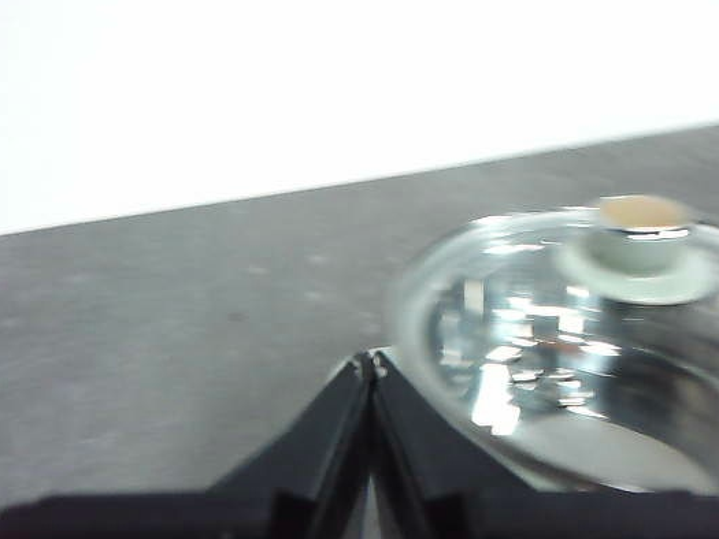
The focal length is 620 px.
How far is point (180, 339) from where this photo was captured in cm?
54.7

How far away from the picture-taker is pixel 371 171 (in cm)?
84.0

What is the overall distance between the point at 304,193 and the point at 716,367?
537mm

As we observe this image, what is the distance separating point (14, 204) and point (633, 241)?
0.71 meters

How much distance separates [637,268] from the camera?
0.27m

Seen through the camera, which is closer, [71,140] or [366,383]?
[366,383]

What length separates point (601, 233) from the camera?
11.20 inches

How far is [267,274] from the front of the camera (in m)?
0.63

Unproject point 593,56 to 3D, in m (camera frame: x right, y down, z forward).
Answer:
(0.321, -0.292, 0.841)

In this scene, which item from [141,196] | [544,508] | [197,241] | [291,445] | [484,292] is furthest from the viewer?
[141,196]

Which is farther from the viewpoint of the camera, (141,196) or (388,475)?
(141,196)

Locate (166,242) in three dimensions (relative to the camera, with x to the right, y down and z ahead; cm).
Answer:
(-21.9, -3.1, 70.8)

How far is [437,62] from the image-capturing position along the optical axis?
78.7cm

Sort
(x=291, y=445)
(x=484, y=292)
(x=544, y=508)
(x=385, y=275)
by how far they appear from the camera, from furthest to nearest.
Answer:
(x=385, y=275) > (x=484, y=292) > (x=291, y=445) > (x=544, y=508)

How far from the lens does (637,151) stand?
2.785 ft

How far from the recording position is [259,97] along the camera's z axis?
0.75 meters

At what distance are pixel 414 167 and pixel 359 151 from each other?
0.277 ft

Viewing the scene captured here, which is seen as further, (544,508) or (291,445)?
(291,445)

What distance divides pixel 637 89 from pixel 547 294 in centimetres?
63.1

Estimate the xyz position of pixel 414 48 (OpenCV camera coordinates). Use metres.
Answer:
(0.069, -0.278, 0.771)

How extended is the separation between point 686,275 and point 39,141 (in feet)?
2.26

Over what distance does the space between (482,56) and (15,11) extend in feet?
1.76

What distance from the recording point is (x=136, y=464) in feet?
1.40
